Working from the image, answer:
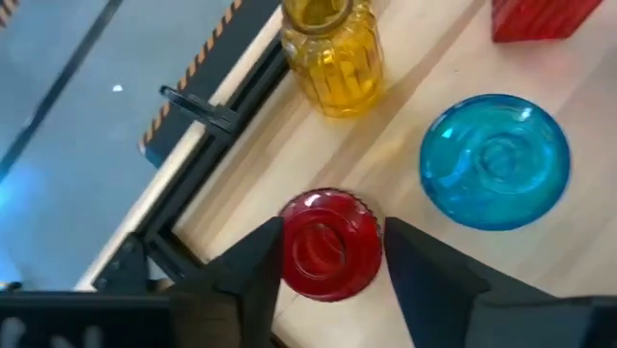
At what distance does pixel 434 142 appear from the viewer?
0.158 m

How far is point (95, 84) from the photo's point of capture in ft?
4.607

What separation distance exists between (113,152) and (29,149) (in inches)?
19.16

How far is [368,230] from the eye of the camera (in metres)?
0.128

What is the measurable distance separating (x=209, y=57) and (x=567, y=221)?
4.230ft

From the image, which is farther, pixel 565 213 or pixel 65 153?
pixel 65 153

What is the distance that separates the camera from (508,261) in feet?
0.716

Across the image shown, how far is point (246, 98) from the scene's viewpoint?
0.259m

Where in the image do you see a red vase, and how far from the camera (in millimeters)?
[327, 245], 125 millimeters

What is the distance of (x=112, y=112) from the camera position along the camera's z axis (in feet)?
4.500

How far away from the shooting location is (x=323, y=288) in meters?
0.123

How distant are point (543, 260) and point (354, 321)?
140 mm

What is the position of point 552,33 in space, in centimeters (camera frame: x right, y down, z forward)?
(17.0, -9.8, 21.5)

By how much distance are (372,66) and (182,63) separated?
131.0 cm

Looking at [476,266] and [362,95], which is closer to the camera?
[476,266]

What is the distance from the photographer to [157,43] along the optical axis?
4.391ft

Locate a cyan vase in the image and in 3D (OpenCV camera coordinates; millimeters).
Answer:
(493,159), at (86, -6, 143)

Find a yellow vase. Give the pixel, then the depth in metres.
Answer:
(332, 48), 0.165 metres

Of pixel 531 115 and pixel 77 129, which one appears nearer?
pixel 531 115

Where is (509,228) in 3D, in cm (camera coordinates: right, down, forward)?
(9.9, 2.7, 15.2)
